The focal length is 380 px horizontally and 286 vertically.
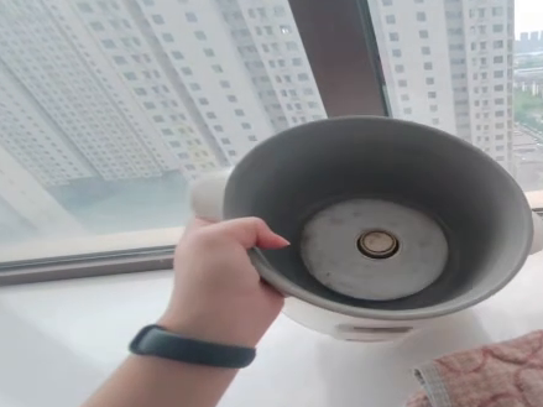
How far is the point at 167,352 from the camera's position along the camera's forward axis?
0.237m

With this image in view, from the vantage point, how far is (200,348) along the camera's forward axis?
23.9 centimetres

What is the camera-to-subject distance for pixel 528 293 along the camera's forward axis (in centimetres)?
56.5

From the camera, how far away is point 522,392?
0.792 feet

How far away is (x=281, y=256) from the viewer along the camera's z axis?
0.374 meters

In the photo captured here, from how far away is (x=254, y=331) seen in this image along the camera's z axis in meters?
0.251

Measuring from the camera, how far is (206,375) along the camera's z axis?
0.798ft

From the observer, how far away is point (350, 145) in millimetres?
339

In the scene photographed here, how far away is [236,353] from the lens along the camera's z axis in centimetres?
24.6
